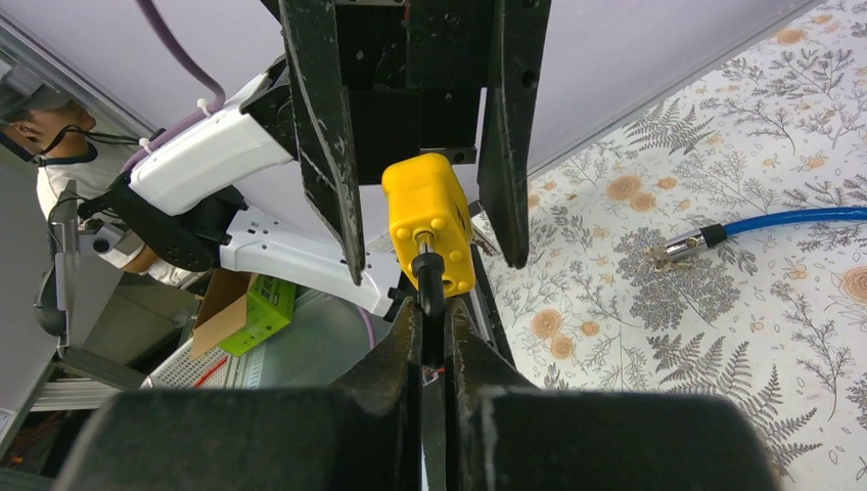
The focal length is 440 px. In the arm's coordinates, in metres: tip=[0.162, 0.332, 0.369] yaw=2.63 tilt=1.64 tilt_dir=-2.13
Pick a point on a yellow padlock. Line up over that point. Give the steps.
Yellow padlock: at (429, 210)
Going straight down, the gripper lands at: (435, 304)
Error right in the picture: about 0.010 m
Error up in the picture: about 0.025 m
Picture right, in the arm's axes = (cos(yaw), sin(yaw)) = (cos(2.63), sin(2.63)) = (-0.872, 0.490)
Picture up, in the arm's axes = (-sin(yaw), cos(yaw)) = (-0.490, -0.872)
Move = error right * picture right + error up * picture up = 0.010 * (-0.872, 0.490) + 0.025 * (-0.490, -0.872) = (-0.021, -0.017) m
Goal = tip + move = (0.162, 0.332) + (-0.021, -0.017) = (0.141, 0.315) m
Distance to move = sqrt((-0.021)^2 + (-0.017)^2) = 0.027 m
Lined up already (within 0.02 m)? 0.027 >= 0.02, so no
